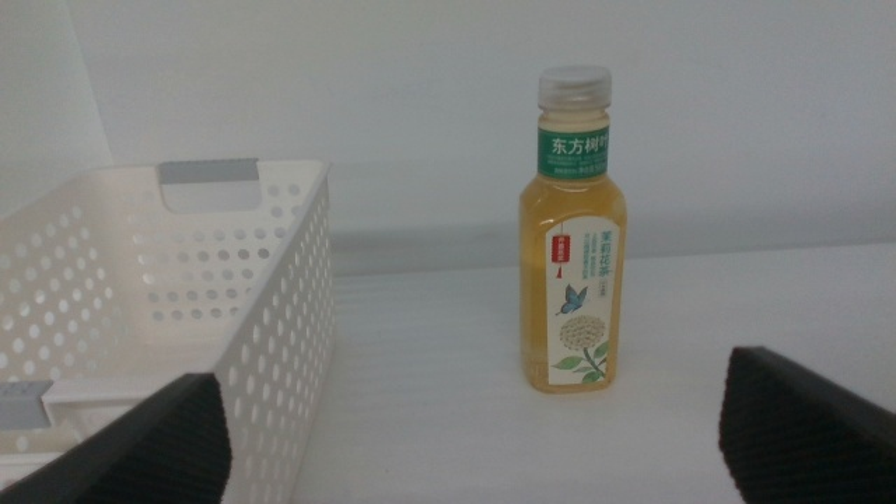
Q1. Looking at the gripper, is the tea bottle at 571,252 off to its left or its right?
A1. right

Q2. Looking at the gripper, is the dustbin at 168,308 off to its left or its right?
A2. left

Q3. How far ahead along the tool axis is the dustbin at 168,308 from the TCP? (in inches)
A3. 13.6 in

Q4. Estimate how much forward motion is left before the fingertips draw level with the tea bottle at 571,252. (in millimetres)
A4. 243 mm

